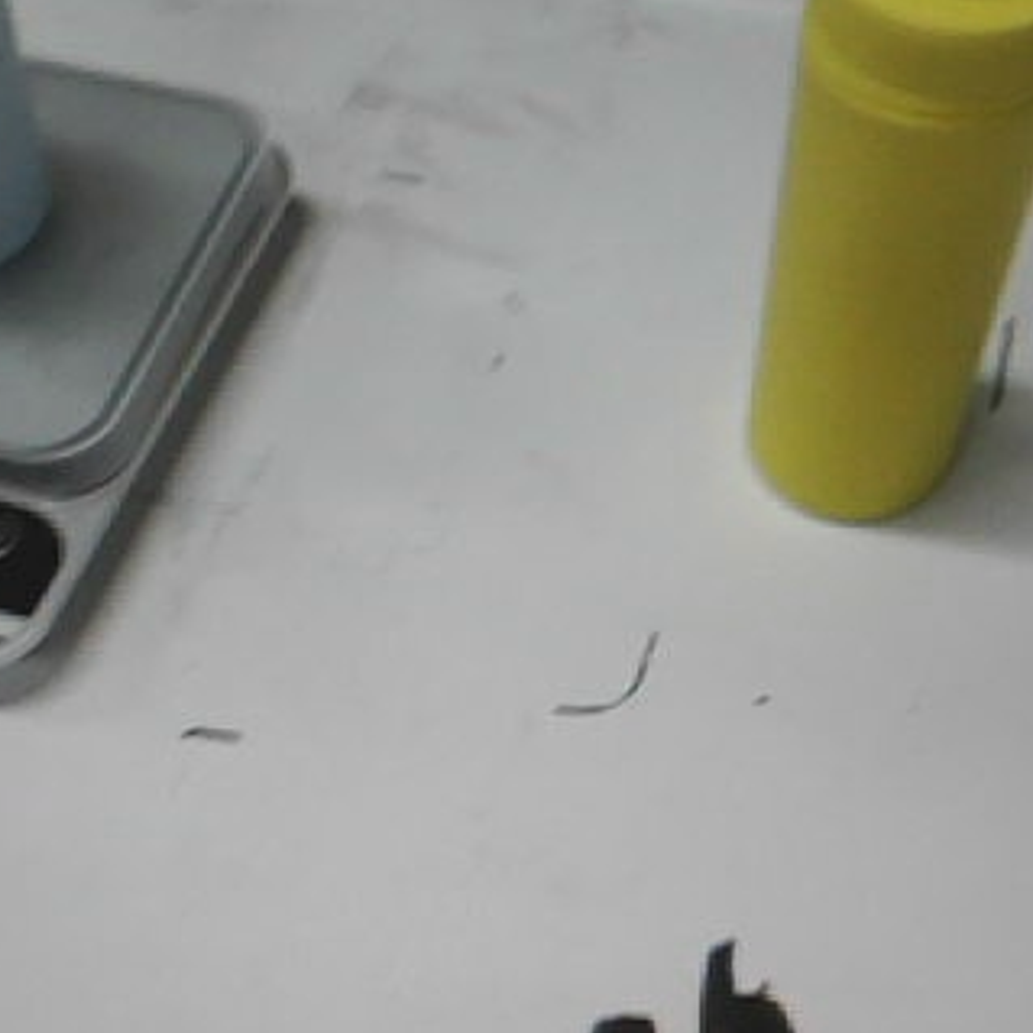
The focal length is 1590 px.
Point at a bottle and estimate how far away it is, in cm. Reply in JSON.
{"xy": [937, 69], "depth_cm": 33.8}
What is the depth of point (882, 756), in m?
0.43
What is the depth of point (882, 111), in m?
0.35
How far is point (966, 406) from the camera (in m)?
0.46
